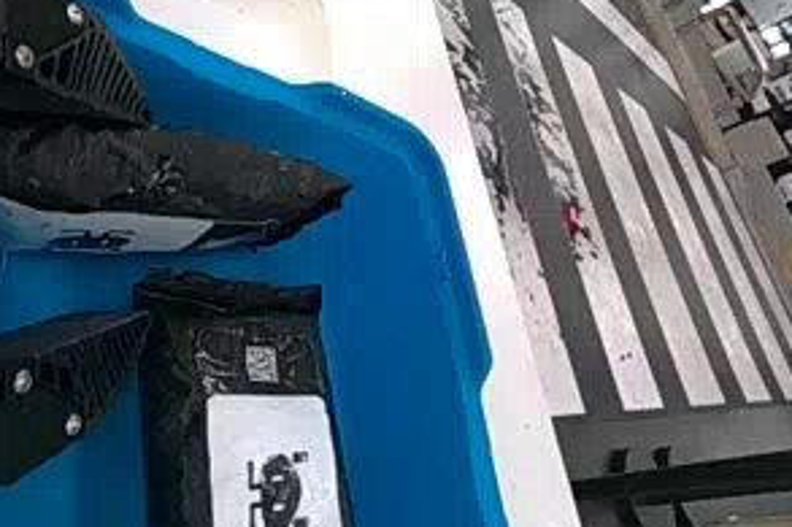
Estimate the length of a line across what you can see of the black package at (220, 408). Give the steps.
True span ≈ 6.9 cm
Edges: (146, 414), (330, 401)
Span in pixels = √((330 − 146)² + (414 − 401)²) = 184 px
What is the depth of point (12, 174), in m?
0.158
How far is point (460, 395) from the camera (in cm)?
24.0
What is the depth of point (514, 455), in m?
0.359
